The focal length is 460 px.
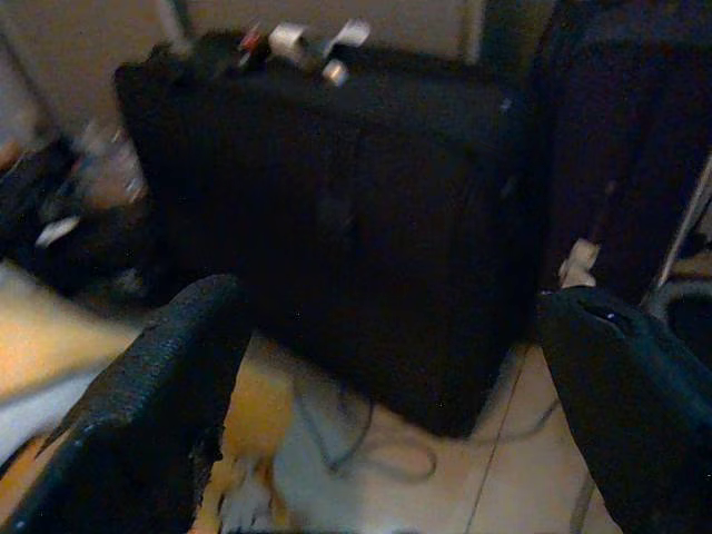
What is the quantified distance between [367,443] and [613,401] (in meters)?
0.77

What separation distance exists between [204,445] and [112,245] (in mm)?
951

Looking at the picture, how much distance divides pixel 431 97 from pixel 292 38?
0.21 metres

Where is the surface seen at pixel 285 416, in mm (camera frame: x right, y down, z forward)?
(-94, 191, 577)

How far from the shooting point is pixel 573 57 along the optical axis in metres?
0.53

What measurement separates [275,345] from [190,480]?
33.35 inches

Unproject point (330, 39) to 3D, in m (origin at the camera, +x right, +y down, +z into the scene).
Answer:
(-0.039, -0.309, 0.616)

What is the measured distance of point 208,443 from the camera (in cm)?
7.7

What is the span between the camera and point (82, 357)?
34.2 centimetres

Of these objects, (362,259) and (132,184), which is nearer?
(362,259)

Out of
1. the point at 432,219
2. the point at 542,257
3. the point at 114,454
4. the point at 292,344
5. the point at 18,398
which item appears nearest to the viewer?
the point at 114,454

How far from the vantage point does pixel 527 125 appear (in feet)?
1.68

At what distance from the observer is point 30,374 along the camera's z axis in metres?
0.32

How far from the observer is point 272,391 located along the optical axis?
1.784 ft

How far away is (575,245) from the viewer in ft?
2.11

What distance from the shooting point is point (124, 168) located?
924mm

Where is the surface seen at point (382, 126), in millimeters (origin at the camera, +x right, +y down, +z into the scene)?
(23, -144, 466)

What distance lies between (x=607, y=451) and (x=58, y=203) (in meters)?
1.11

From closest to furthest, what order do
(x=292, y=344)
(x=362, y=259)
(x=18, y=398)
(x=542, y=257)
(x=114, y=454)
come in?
1. (x=114, y=454)
2. (x=18, y=398)
3. (x=362, y=259)
4. (x=542, y=257)
5. (x=292, y=344)

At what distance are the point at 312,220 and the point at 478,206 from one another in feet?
0.72

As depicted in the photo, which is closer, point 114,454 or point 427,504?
point 114,454

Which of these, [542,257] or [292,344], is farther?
[292,344]

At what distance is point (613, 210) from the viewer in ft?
1.93
